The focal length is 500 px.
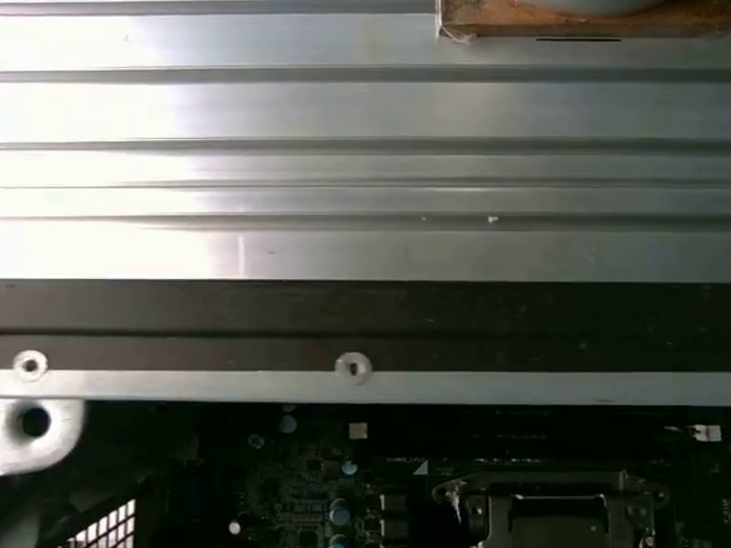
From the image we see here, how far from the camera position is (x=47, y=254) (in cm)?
25.8

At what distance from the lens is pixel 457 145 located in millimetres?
264

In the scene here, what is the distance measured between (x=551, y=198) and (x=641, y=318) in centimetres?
19.9

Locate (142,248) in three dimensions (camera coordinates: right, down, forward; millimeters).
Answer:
(-116, -13, 259)

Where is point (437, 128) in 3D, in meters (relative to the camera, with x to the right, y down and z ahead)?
(0.038, -0.077, 0.265)

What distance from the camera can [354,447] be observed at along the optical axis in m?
0.214

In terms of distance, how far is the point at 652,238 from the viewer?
0.257m

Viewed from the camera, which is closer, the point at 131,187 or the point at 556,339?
the point at 556,339

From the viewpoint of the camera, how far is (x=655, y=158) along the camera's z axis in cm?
26.1

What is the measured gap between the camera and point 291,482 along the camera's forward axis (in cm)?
21.5

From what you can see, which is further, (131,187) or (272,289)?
(131,187)

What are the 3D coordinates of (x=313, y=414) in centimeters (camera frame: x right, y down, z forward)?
(-2.3, 6.2, 21.8)

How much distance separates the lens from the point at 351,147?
0.265m

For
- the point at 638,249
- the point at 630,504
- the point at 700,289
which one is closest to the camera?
the point at 700,289

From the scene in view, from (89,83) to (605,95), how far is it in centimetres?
27.7

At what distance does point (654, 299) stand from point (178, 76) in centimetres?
26.7

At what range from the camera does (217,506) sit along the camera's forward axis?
213 mm

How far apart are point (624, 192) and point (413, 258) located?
11.6 centimetres

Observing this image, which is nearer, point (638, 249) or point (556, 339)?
point (556, 339)

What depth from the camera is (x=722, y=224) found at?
25.7cm

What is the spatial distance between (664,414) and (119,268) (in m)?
0.269

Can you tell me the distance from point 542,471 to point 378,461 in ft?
0.234

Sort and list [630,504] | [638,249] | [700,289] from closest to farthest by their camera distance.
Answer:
[700,289], [630,504], [638,249]
